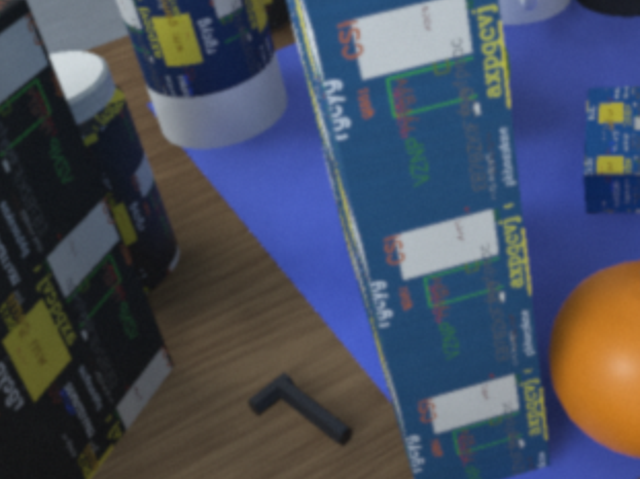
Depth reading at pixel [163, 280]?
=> about 56.5 cm
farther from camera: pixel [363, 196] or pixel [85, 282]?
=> pixel [85, 282]
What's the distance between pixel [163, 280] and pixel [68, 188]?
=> about 15.0 cm
